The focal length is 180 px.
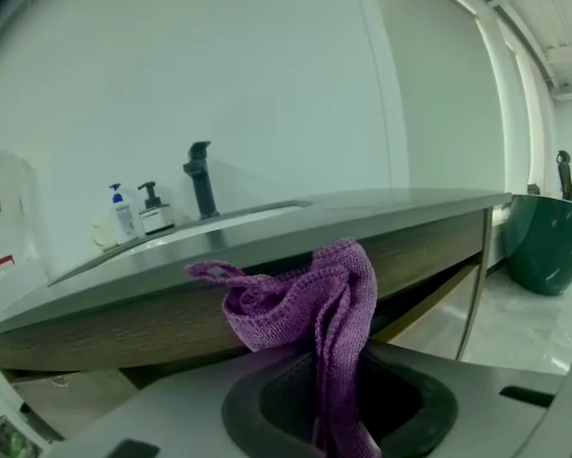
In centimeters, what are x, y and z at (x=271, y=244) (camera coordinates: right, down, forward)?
(-0.7, 0.7, 8.4)

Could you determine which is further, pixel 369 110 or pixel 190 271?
pixel 369 110

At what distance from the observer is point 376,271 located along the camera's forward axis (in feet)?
0.360

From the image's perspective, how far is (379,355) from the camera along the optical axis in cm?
6.3

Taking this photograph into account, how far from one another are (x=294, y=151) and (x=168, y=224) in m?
0.426

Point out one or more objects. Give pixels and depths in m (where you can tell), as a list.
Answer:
- tap (199,177): 0.454 m
- dark green tub (553,243)
- cloth (326,307): 0.087 m

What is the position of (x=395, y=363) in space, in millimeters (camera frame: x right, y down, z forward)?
(44, 58, 54)

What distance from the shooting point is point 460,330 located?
0.476ft

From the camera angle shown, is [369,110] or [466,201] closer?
[466,201]

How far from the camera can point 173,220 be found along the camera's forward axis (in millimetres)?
528

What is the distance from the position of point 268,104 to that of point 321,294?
1.962ft

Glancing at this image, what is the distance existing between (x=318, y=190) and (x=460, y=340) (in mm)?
536

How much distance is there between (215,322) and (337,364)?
0.241ft

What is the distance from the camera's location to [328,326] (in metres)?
0.083

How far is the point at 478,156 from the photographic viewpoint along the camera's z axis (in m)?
0.780

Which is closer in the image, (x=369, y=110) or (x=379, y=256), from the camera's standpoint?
(x=379, y=256)

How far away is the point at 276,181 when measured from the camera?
1.832ft

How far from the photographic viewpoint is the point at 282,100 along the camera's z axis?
1.684 ft
